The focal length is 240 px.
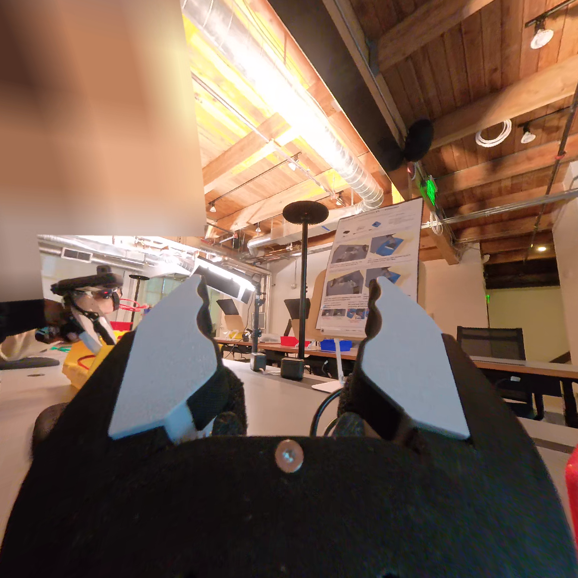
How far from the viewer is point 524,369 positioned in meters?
1.28

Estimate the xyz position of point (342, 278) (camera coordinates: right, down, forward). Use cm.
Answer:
(16.9, -3.4, 76.9)

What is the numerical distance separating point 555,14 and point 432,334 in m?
3.55

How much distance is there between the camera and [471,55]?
2.24 metres

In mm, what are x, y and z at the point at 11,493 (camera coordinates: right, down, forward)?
(-242, 178, 212)

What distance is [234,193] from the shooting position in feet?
15.34

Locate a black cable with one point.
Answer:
(322, 406)

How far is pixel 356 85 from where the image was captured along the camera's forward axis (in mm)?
1865

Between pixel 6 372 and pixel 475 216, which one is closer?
pixel 6 372

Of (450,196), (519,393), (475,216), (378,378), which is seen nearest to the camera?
(378,378)

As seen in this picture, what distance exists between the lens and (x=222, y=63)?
2378 mm

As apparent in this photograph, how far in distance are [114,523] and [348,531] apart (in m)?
0.04

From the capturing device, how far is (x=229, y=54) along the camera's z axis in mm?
1606

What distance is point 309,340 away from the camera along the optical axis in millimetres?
2502

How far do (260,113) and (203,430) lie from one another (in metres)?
3.60

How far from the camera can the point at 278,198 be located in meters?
4.55

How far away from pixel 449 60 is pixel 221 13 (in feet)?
7.09

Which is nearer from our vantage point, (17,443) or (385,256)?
(17,443)
